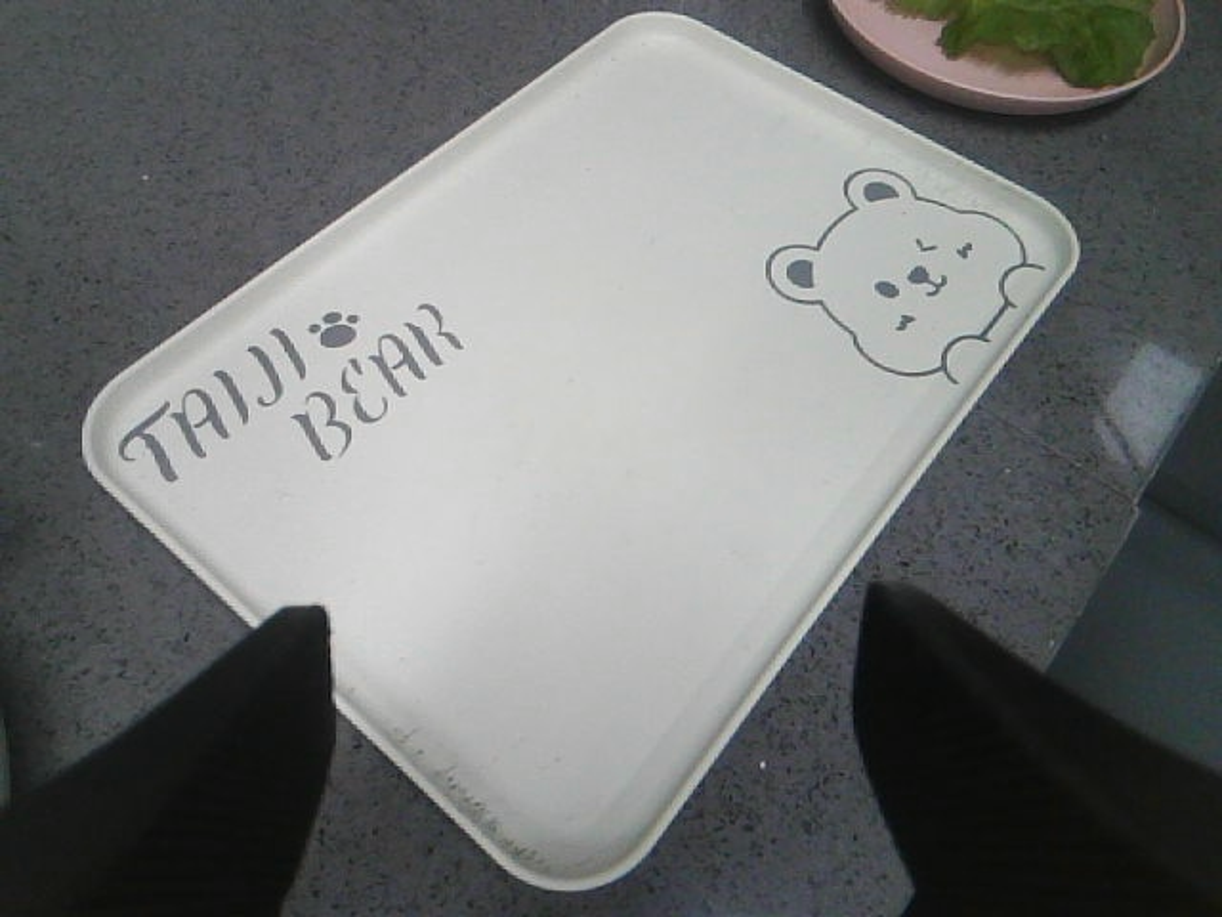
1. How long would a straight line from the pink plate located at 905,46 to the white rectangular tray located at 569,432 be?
roughly 308 millimeters
